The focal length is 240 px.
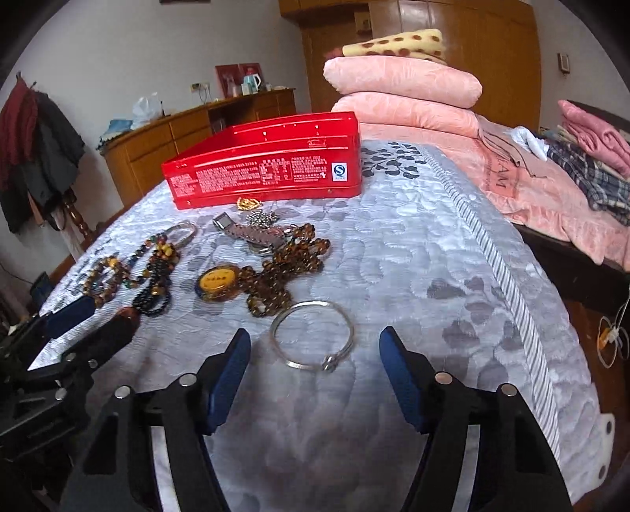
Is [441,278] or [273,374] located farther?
[441,278]

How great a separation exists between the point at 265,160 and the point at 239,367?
20.3cm

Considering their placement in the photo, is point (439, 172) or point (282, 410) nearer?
point (282, 410)

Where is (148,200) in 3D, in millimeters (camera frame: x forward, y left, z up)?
(341, 292, 120)

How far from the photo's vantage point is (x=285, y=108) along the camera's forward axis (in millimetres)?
2336

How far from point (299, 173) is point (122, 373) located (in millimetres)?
234

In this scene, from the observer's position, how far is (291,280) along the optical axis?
16.2 cm

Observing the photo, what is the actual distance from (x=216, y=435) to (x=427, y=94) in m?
1.05

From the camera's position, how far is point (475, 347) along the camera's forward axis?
105mm

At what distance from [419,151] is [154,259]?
42.7cm

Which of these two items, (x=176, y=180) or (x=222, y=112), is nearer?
(x=176, y=180)

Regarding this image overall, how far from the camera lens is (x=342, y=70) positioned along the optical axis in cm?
72.6

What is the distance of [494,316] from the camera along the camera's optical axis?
115 millimetres

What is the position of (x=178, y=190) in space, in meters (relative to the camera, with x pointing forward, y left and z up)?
(0.261, 0.173, 0.100)

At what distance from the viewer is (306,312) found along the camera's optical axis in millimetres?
141

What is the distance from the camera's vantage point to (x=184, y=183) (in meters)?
0.25

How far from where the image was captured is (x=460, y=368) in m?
0.10
